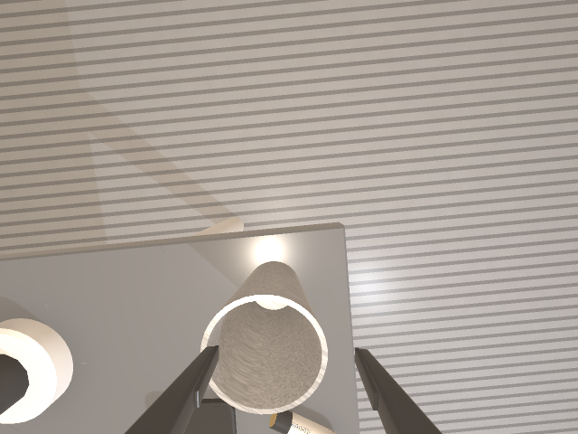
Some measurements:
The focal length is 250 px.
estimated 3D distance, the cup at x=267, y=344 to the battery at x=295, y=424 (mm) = 107
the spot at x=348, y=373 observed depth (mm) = 238
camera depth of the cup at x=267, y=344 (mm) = 184
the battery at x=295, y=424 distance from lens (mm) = 227
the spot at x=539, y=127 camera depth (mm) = 1133
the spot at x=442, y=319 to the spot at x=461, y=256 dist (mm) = 326
